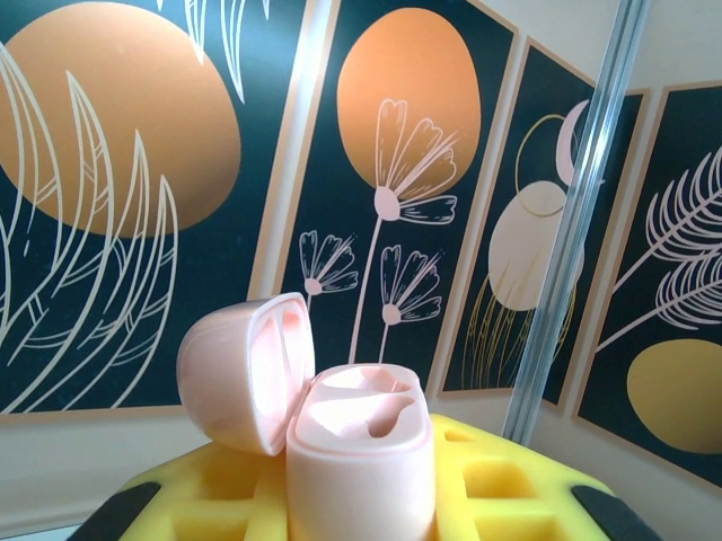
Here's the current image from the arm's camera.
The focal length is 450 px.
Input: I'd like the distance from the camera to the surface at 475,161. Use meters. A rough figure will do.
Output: ~0.72 m
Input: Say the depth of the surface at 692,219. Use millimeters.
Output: ~728 mm
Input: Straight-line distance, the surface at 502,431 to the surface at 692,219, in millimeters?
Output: ~530 mm
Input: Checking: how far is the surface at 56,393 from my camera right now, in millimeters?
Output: ~467 mm
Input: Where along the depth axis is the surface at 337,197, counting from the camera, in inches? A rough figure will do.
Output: ~24 in
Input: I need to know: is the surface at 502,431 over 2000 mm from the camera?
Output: no
